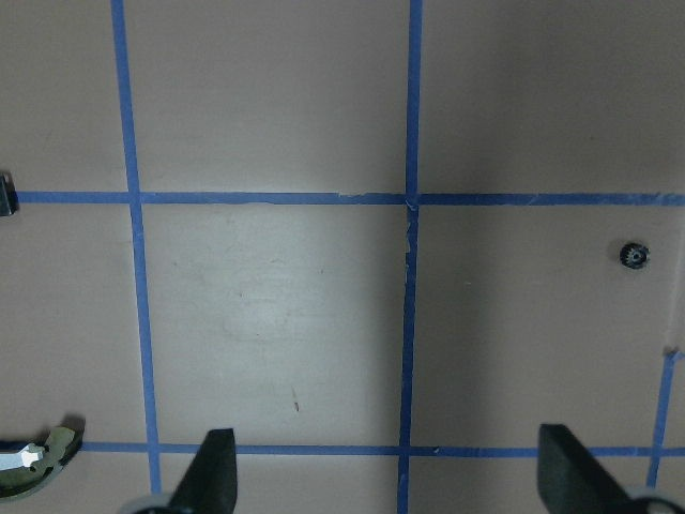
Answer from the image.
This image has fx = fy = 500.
- Need depth of the spot at pixel x=287, y=468 from the camera. In inches, please. A rough figure will do.
- 18 inches
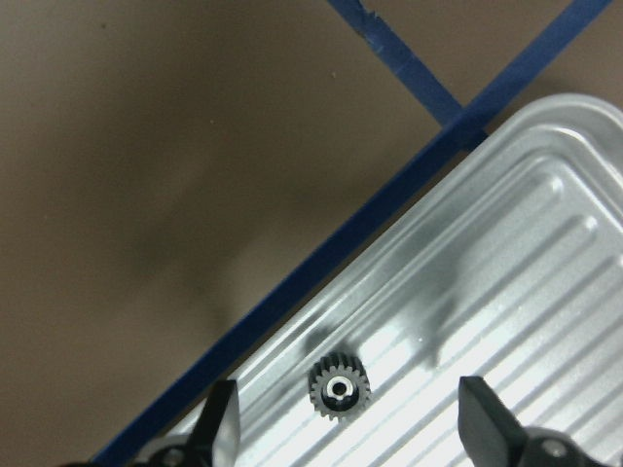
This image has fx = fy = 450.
- Need depth of the spot at pixel x=21, y=196 from the camera. In inches, please. A rough figure will do.
- 7 inches
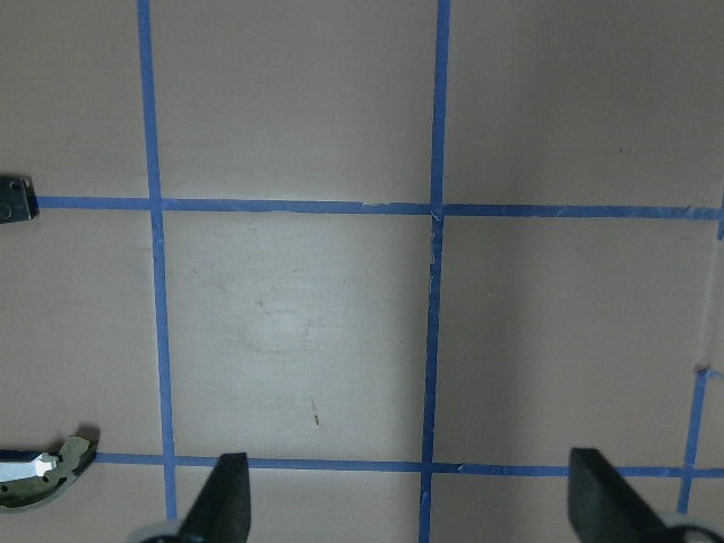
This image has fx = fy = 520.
- Need depth of the spot at pixel x=546, y=474 from the camera. In inches, please. A rough figure will do.
- 19 inches
